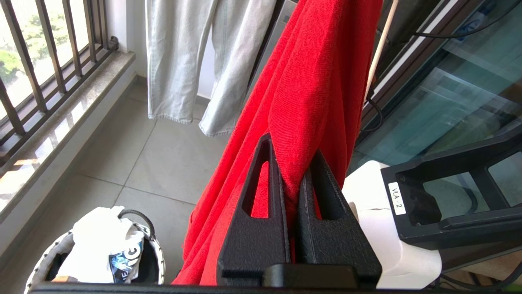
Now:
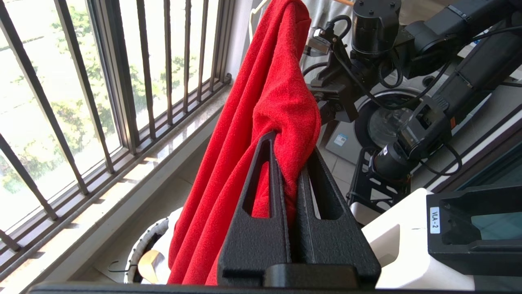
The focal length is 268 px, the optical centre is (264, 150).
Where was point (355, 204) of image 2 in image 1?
hidden
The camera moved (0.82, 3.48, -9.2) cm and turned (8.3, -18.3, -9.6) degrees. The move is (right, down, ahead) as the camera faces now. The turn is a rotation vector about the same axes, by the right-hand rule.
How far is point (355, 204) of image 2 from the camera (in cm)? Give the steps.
Same point in image 1: hidden, so can't triangulate
Depth by eye ≈ 60.7 cm
